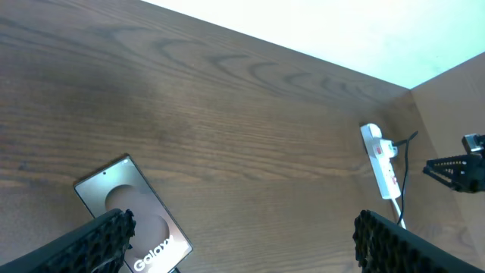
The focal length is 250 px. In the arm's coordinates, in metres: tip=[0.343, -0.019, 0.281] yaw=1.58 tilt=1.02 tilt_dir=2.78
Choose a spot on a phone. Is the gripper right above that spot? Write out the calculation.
Phone: at (115, 188)
Where the gripper would land: (131, 247)
Error right in the image ~ -0.035 m
Error up in the image ~ 0.071 m
Image right, in the arm's axes = (cos(yaw), sin(yaw)) = (cos(1.58), sin(1.58)) = (-0.009, 1.000)
Image up, in the arm's axes = (-sin(yaw), cos(yaw)) = (-1.000, -0.009)
Move = error right * image right + error up * image up = -0.035 * (-0.009, 1.000) + 0.071 * (-1.000, -0.009) = (-0.071, -0.036) m
New position = tip + move = (0.343, -0.019) + (-0.071, -0.036) = (0.272, -0.055) m
Length of the move = sqrt((-0.071)**2 + (-0.036)**2) = 0.080 m
Lined up (within 0.02 m)? 0.080 >= 0.02, so no
